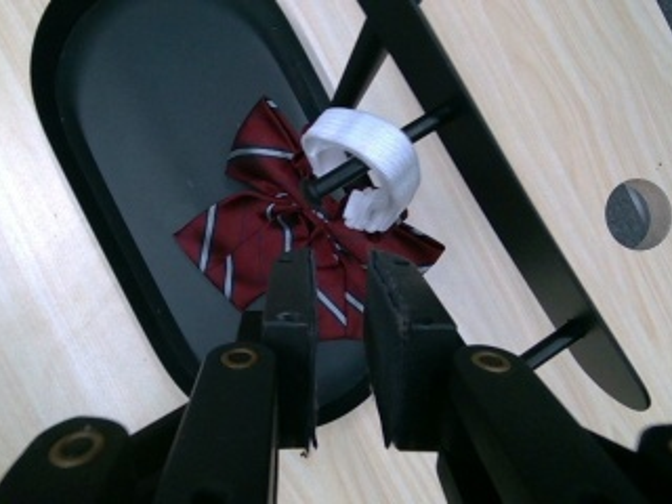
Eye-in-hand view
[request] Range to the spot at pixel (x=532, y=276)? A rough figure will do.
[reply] About 13 centimeters.
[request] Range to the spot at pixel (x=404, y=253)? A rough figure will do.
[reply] About 25 centimeters.
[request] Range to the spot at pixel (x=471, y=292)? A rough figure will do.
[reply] About 32 centimeters.
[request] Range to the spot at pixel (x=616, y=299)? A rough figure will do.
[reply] About 33 centimeters.
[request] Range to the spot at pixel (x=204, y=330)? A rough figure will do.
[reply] About 28 centimeters.
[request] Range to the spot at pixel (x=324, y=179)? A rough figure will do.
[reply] About 11 centimeters.
